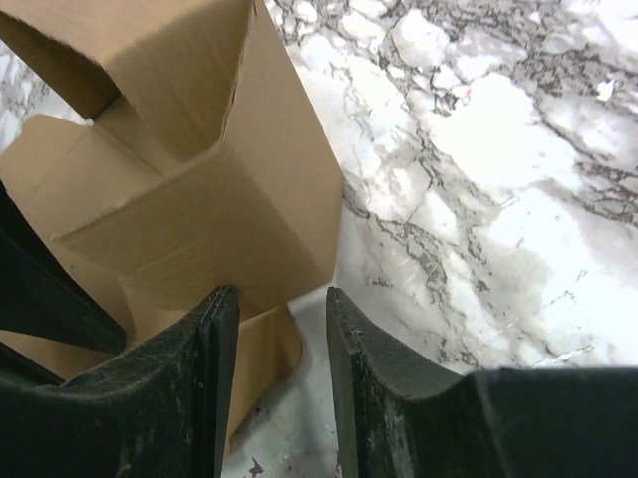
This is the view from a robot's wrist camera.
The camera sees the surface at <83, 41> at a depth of 10 centimeters.
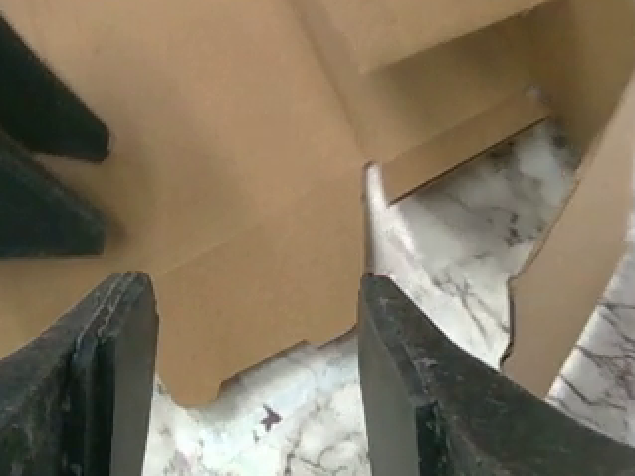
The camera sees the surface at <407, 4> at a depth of 17 centimeters.
